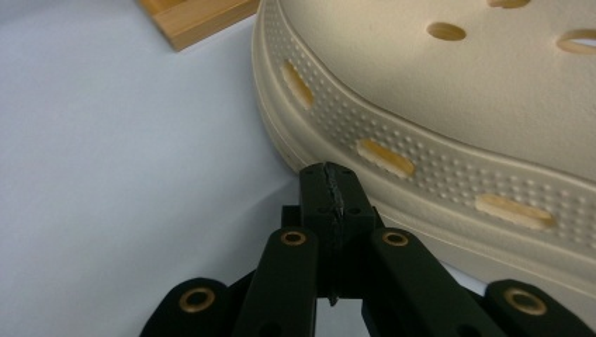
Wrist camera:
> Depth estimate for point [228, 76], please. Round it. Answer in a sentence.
Point [228, 76] sits 16 cm from the camera.
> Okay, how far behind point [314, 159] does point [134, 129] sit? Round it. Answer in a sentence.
The range offset of point [134, 129] beyond point [314, 159] is 4 cm.
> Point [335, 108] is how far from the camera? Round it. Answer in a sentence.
Along the camera's viewing axis, point [335, 108] is 10 cm out.
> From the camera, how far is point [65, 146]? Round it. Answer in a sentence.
Point [65, 146] appears at a camera distance of 14 cm.
